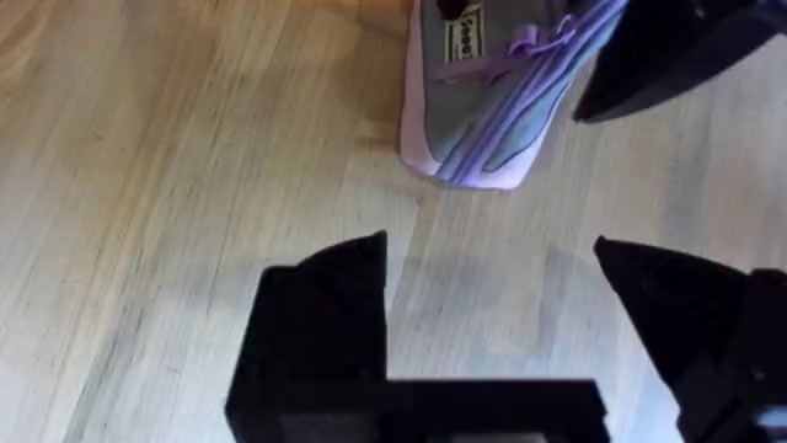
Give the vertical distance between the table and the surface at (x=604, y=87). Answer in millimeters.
Its height is 115 mm.
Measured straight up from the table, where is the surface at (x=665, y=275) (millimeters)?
It's 83 mm up.
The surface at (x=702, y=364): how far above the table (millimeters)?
It's 112 mm up.
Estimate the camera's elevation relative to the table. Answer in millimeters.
It's 246 mm up.
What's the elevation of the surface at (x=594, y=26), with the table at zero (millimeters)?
Its height is 91 mm.
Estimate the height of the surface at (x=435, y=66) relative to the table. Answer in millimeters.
It's 46 mm up.
